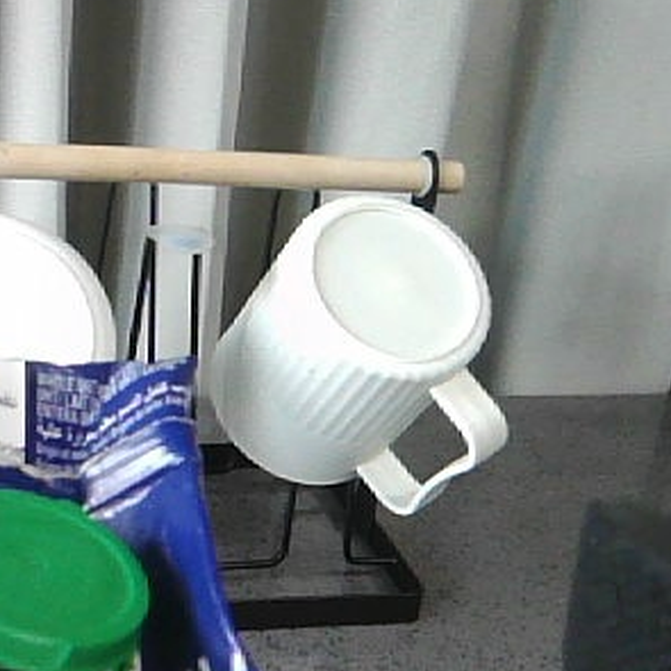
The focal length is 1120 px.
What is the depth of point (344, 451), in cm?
41.8
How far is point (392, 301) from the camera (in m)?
0.39
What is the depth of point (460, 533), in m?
0.53
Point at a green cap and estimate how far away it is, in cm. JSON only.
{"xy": [14, 578], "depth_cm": 13.2}
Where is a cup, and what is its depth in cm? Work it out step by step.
Location: (358, 330)
Edge pixels: (262, 283), (499, 447)
Size in pixels = sqrt((499 - 262)^2 + (447 - 283)^2) = 288 px
Real size: about 9.9 cm
Distance from the camera = focal length * real size / size in pixels = 1120 * 9.9 / 288 = 38.5 cm
